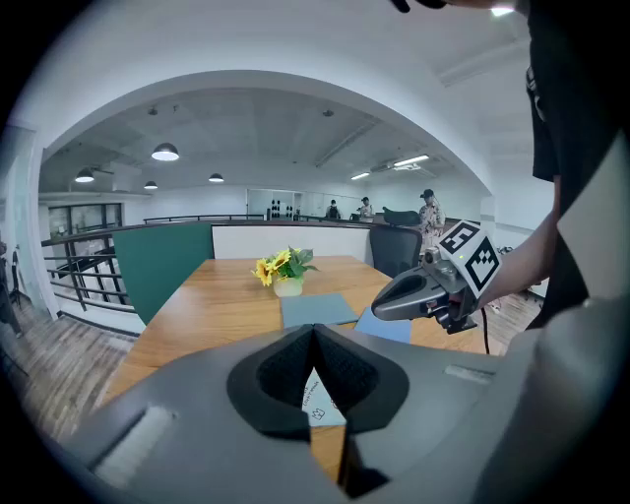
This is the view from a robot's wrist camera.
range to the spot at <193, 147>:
315.6 cm
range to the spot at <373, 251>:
111.4 cm
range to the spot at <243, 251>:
87.1 cm
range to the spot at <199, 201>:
428.5 cm
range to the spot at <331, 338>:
8.6 cm
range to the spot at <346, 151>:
411.0 cm
